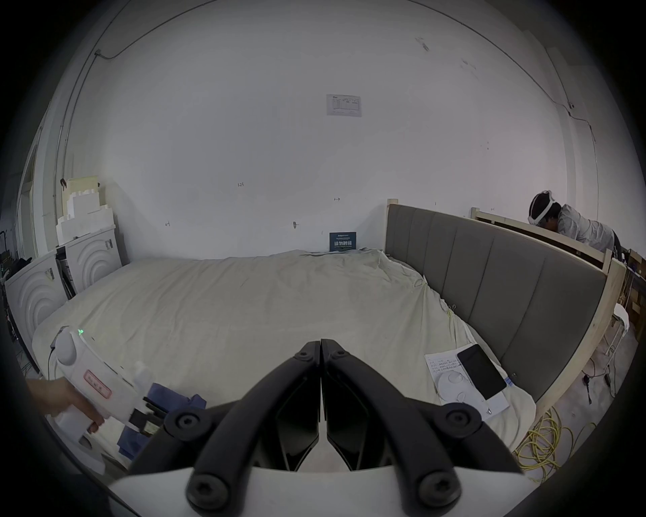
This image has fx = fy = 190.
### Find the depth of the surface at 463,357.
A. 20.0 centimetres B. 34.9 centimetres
B

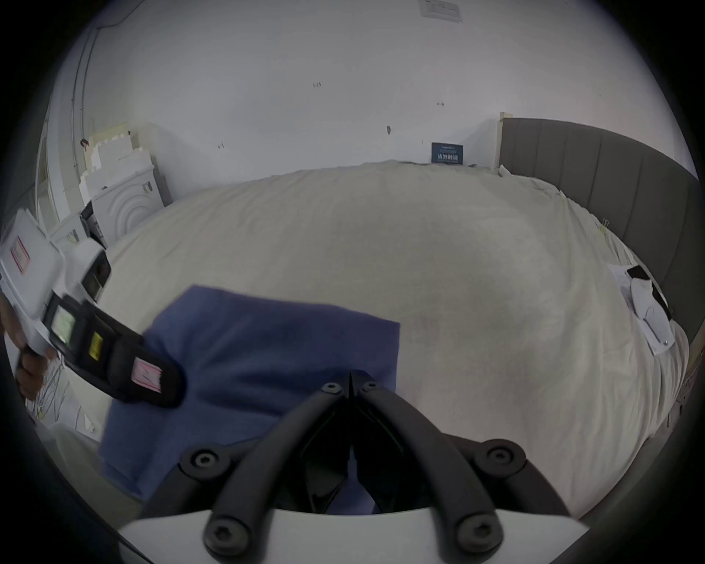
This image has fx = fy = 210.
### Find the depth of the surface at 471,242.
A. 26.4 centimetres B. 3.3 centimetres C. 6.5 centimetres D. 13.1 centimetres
A

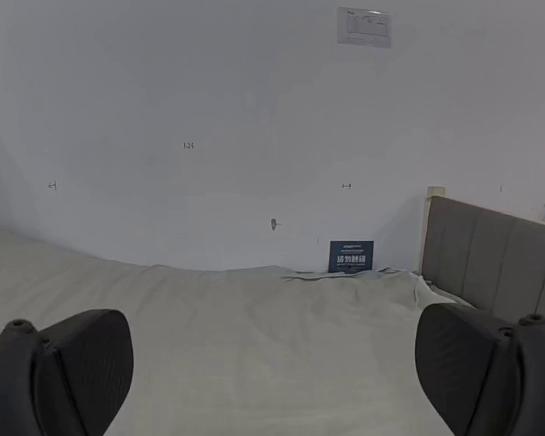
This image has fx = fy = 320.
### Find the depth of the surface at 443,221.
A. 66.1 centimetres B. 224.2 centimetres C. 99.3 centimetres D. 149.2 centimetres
C

